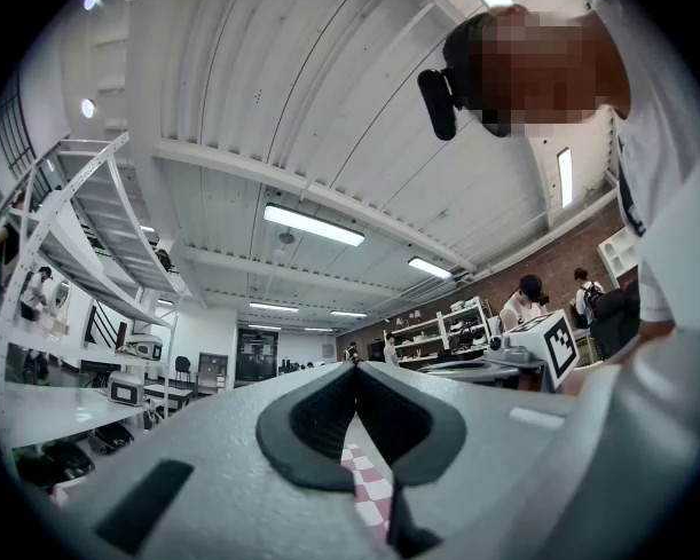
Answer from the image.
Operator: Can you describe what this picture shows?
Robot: A wide fisheye view over a gripper's dark jaws shows a large workshop-like room with a white ceiling, metal shelves, a brick wall and several people, one of them close by with a pixelated face.
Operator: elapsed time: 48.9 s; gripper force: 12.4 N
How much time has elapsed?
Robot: 48.9 s
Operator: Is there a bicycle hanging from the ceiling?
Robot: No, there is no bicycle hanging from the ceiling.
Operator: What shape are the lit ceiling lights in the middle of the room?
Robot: They are long, thin rectangles.
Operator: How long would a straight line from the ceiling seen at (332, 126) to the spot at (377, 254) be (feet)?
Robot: Roughly 7.2 feet.
